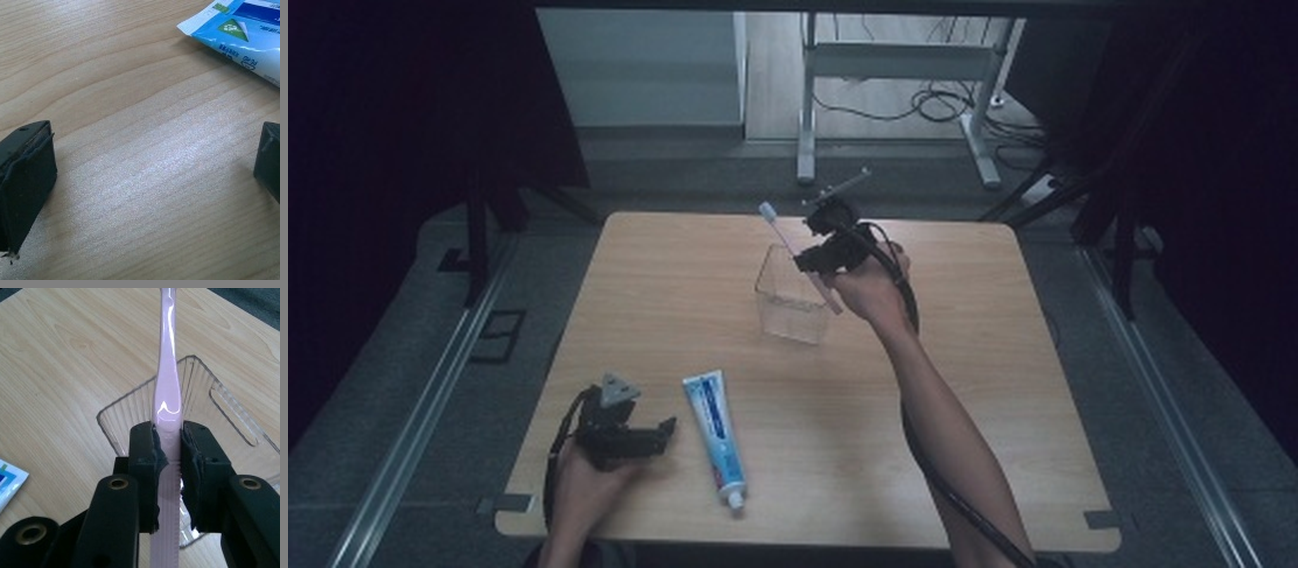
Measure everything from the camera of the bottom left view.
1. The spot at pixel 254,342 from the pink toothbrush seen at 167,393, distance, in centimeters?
Best guess: 28.9 cm.
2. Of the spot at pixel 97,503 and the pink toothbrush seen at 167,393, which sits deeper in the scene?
The pink toothbrush seen at 167,393.
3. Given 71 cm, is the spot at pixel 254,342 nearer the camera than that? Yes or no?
Yes
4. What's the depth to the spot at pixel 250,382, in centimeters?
It's 31.2 cm away.
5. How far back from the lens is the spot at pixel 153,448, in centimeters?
8.7 cm or so.
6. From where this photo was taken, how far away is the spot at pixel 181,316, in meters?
It's roughly 0.362 m from the lens.
